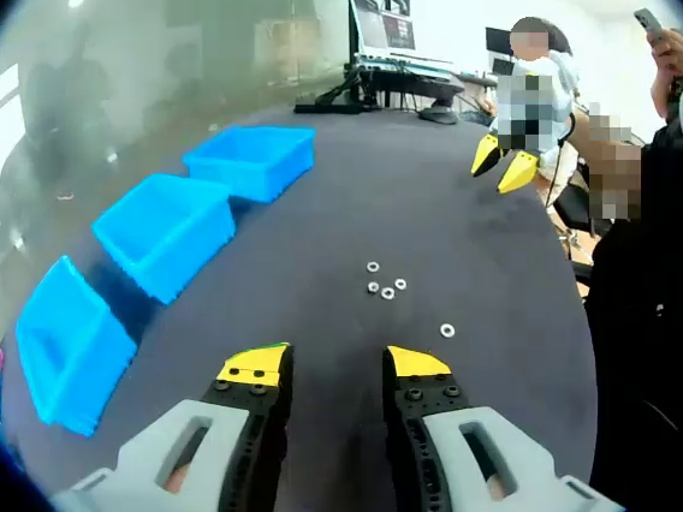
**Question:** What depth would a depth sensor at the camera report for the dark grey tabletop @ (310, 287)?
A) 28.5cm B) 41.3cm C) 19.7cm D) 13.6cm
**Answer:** C) 19.7cm

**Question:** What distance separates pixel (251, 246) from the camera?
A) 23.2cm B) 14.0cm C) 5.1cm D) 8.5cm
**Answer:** A) 23.2cm

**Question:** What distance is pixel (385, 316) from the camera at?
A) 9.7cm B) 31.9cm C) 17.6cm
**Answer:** C) 17.6cm

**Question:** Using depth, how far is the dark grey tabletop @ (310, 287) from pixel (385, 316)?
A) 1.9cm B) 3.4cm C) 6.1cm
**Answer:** C) 6.1cm

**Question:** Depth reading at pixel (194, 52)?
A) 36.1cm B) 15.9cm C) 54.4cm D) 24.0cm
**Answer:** A) 36.1cm

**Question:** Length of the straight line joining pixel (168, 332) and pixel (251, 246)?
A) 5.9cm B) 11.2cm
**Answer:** B) 11.2cm

